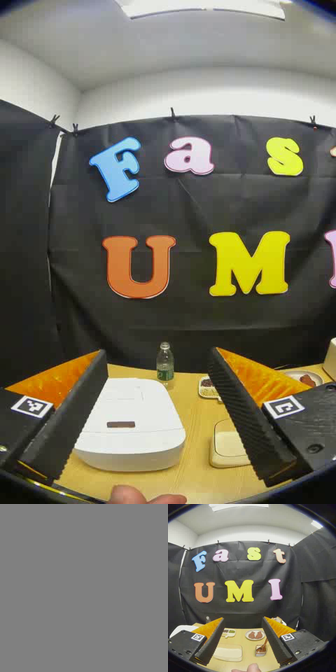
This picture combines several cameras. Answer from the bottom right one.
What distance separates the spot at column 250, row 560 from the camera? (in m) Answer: around 1.027 m
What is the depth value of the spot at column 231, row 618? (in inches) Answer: around 35.1 in
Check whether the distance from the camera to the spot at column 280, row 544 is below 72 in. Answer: yes
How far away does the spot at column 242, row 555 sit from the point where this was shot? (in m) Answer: around 1.023 m
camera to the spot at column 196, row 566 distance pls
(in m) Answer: around 0.880 m
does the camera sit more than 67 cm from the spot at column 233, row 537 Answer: yes
